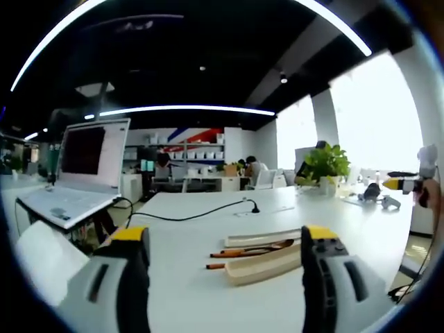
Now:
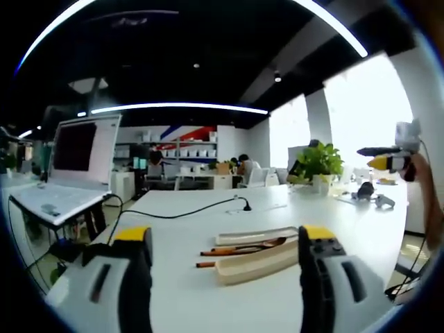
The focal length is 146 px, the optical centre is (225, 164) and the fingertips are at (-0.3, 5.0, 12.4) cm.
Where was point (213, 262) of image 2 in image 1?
[223, 264]
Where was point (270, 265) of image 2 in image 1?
[279, 266]
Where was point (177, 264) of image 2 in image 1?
[186, 266]
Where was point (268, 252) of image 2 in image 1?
[277, 254]
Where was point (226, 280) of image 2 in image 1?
[236, 281]
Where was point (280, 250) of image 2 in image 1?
[288, 252]
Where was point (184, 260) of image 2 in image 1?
[194, 262]
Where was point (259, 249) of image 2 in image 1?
[268, 251]
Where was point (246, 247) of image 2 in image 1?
[255, 249]
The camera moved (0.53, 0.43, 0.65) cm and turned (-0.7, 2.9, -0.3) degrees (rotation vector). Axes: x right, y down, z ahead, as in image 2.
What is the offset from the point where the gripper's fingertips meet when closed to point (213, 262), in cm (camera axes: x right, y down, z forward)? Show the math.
In image 1: (223, 264)
Lens distortion: too large to triangulate
Depth ≈ 24.0 cm
Right of the camera ≈ -2.5 cm
Down from the camera ≈ 19.5 cm
Offset = (right, down, depth) - fingertips = (-2.5, 19.5, 24.0) - (-0.3, 5.0, 12.4) = (-2.2, 14.5, 11.6) cm
Is that point where the fingertips would close? no
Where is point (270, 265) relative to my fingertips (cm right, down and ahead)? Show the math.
In image 1: (279, 266)
Lens distortion: too large to triangulate
Depth ≈ 20.0 cm
Right of the camera ≈ 7.7 cm
Down from the camera ≈ 17.5 cm
Offset = (right, down, depth) - fingertips = (7.7, 17.5, 20.0) - (-0.3, 5.0, 12.4) = (8.0, 12.5, 7.6) cm
Is that point where the fingertips would close? no
